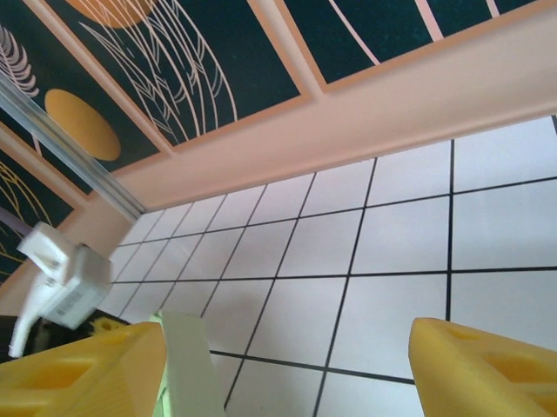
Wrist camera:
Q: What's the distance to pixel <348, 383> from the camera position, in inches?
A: 11.3 inches or so.
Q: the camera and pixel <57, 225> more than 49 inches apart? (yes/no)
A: no
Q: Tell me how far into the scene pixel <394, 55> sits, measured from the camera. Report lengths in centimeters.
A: Roughly 41.1 centimeters.
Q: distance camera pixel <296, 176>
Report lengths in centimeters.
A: Looks like 57.2 centimeters.
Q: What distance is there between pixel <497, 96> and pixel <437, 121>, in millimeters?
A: Close to 71 millimeters.
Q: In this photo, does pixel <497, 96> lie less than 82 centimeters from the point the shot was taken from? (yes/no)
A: yes
